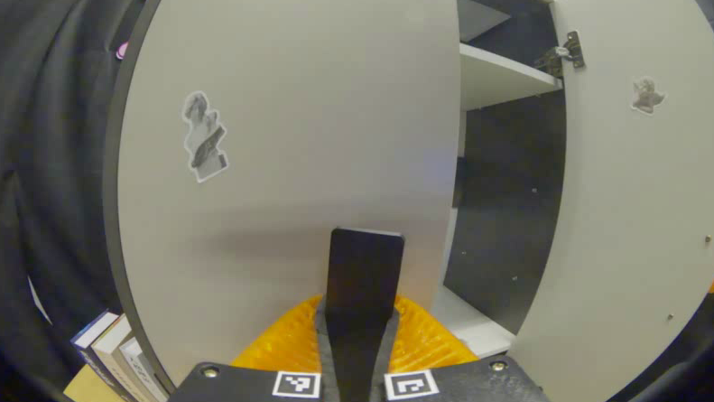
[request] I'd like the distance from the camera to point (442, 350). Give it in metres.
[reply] 0.089 m
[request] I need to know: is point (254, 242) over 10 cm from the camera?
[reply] yes
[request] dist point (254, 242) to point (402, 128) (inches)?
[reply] 5.0 in
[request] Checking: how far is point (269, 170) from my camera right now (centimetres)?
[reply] 16.4 cm
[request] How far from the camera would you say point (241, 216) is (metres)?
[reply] 0.163 m
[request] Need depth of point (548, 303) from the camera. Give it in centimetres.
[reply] 32.7 cm
